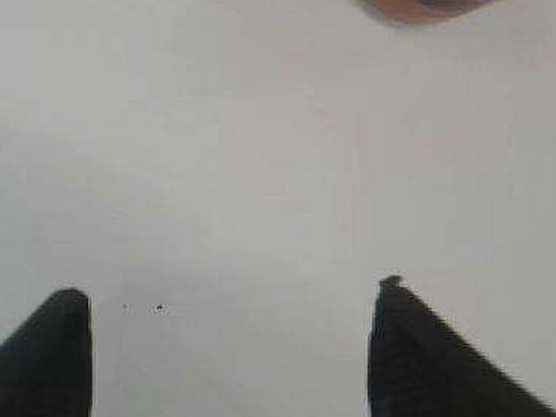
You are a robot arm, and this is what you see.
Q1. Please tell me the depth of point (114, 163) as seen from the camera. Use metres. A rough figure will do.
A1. about 0.26 metres

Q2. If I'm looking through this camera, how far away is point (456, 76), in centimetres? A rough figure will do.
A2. about 29 centimetres

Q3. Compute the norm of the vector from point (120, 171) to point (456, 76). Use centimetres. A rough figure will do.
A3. about 14 centimetres

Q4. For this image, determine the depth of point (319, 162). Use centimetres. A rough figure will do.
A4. about 28 centimetres

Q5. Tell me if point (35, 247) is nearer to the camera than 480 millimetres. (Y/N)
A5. Y

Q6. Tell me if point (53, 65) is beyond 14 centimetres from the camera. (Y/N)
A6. Y

